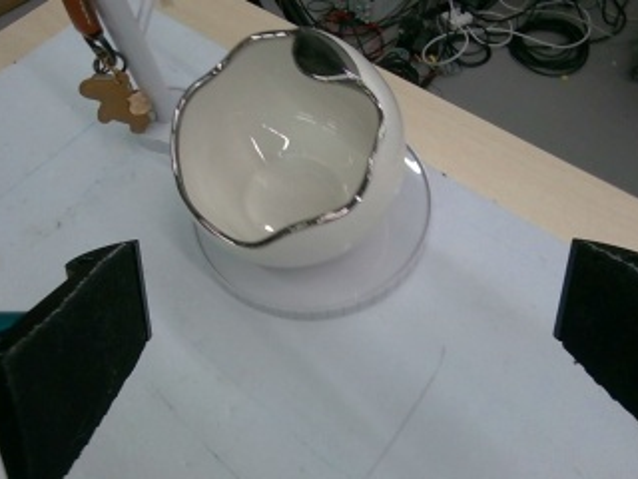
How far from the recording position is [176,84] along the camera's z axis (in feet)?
1.25

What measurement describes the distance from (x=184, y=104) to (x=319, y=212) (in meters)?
0.11

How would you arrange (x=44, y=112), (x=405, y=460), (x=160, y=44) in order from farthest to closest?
1. (x=160, y=44)
2. (x=44, y=112)
3. (x=405, y=460)

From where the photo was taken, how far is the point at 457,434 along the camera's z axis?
0.798 feet

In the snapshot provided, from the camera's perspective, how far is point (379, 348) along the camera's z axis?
26.7 centimetres

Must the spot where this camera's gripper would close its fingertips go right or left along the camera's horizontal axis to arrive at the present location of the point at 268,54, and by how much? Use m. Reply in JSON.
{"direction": "left", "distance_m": 0.035}

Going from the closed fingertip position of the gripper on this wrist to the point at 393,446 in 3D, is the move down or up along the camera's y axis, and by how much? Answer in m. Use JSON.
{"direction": "down", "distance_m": 0.108}

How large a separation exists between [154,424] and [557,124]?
123.1 cm

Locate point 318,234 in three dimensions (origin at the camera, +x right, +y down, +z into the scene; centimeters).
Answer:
(-0.1, -0.2, 21.3)

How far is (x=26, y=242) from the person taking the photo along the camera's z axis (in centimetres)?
31.2

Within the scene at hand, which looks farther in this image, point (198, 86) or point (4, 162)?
point (4, 162)

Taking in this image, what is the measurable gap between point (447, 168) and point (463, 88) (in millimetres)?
1001

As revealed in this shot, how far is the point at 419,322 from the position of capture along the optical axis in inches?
10.74

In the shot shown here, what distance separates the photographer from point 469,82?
123.8 cm

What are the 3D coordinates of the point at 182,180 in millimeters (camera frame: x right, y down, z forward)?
(-79, -34, 247)

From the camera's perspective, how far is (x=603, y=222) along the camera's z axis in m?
0.32

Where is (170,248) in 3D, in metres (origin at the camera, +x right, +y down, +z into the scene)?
(-0.106, 0.006, 0.304)

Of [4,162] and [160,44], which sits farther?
[160,44]

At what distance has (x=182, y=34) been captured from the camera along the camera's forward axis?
41.0cm

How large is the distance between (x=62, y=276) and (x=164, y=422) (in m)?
0.13

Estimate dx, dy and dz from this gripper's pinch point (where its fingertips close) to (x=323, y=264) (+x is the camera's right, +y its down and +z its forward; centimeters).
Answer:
(-0.2, 1.0, 16.6)

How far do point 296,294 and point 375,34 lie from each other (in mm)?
1261

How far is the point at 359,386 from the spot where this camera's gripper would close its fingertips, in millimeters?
166

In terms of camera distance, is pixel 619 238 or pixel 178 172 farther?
pixel 619 238

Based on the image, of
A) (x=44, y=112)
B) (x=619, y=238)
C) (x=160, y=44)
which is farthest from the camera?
(x=160, y=44)

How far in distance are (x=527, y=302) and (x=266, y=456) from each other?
18.3cm

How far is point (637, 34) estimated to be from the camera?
1286 mm
